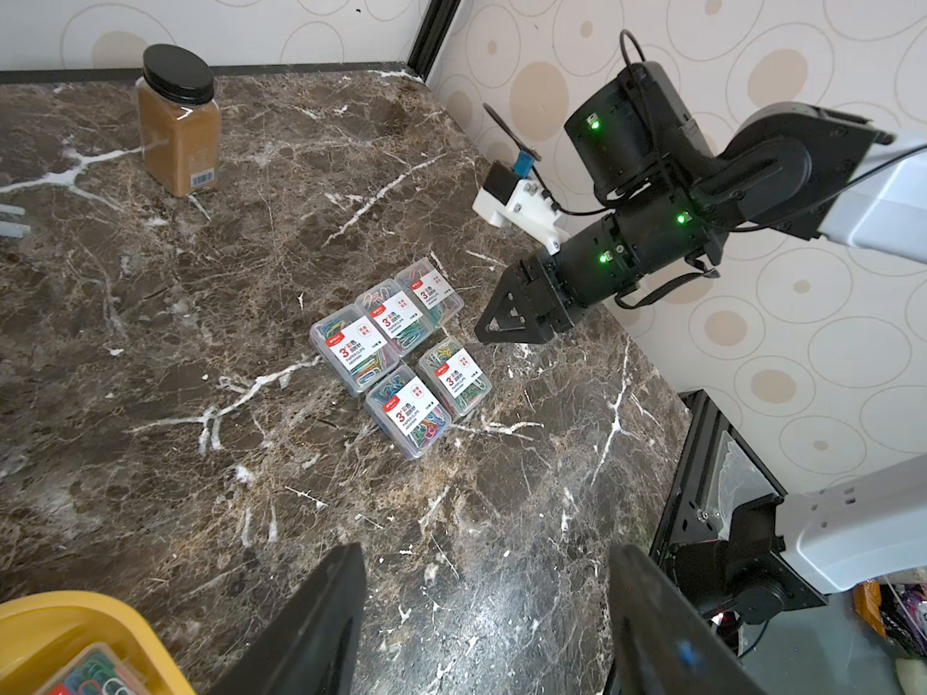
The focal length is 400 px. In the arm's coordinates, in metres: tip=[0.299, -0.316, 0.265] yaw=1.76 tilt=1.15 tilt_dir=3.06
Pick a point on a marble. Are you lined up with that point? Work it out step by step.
Marble: pixel (152, 459)
Spot straight below the gripper: (297, 609)
Gap right in the picture ≈ -0.113 m
Gap up in the picture ≈ 0.079 m
Picture right, in the arm's axes = (cos(yaw), sin(yaw)) = (cos(1.76), sin(1.76)) = (-0.188, 0.982)
Picture up, in the arm's axes = (-sin(yaw), cos(yaw)) = (-0.982, -0.188)
Move = gap right × picture right + gap up × picture up = -0.113 × (-0.188, 0.982) + 0.079 × (-0.982, -0.188) = (-0.056, -0.126) m
New position = tip + move = (0.299, -0.316) + (-0.056, -0.126) = (0.243, -0.442) m
Length of the move = √((-0.056)² + (-0.126)²) = 0.138 m
Lined up (within 0.02 m)? 0.138 ≥ 0.02, so no
